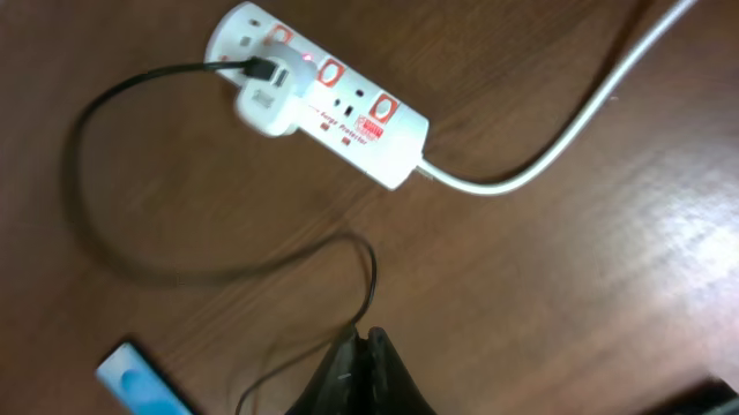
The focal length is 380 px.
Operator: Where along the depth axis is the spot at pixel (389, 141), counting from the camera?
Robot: 30.9 cm
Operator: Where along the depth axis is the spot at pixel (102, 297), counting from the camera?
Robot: 44.1 cm
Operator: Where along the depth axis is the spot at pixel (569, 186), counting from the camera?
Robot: 31.3 cm
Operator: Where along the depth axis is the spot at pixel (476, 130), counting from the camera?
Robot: 31.9 cm
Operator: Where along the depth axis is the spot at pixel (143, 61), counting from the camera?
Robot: 37.0 cm
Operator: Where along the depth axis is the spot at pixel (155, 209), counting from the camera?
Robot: 40.1 cm
